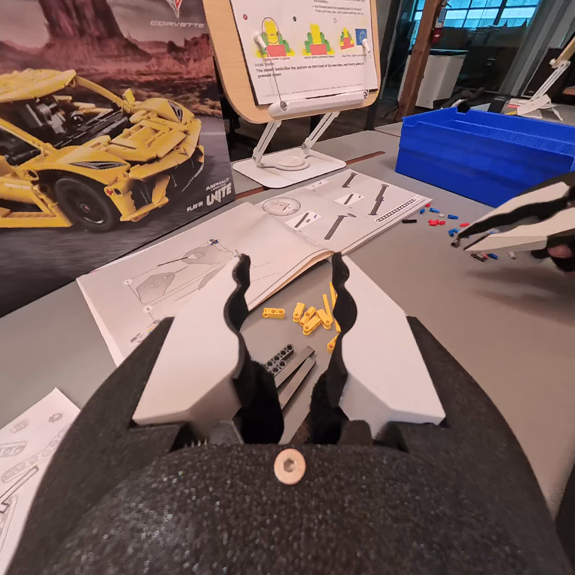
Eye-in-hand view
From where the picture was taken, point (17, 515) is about 152 millimetres away.
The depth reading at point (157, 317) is 268 millimetres.
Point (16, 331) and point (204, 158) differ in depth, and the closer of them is point (16, 331).
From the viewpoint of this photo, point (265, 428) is 191 millimetres away.
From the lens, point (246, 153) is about 2304 millimetres away.
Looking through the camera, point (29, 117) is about 231 millimetres away.
